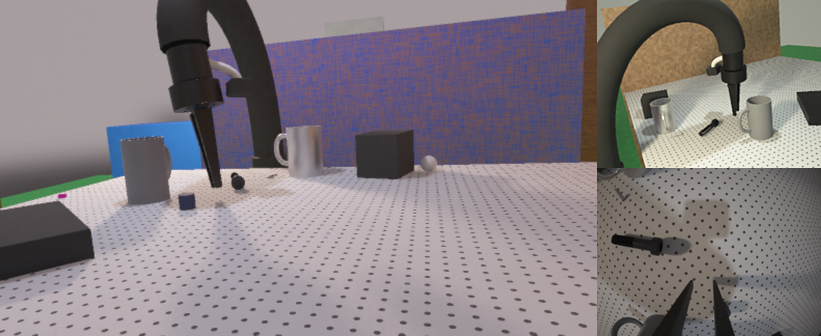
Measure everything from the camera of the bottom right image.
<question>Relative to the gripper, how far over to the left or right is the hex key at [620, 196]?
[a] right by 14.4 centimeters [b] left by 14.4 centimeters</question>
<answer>[b] left by 14.4 centimeters</answer>
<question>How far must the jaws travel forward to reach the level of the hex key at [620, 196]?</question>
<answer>1.0 centimeters</answer>
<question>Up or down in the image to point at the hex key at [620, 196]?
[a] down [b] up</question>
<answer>[b] up</answer>
